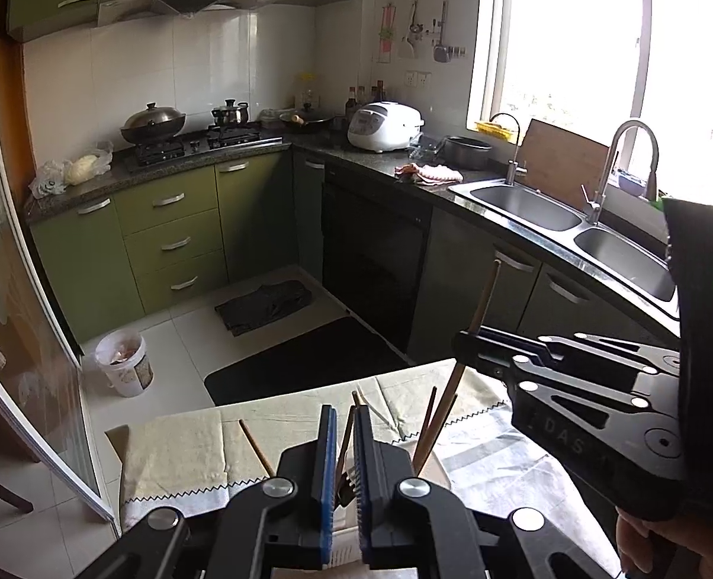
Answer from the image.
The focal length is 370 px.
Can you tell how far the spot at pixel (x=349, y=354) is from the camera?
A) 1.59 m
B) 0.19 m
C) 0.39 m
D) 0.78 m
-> A) 1.59 m
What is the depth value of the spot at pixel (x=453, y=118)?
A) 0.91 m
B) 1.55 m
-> B) 1.55 m
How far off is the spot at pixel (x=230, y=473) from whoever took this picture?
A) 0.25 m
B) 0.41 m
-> B) 0.41 m
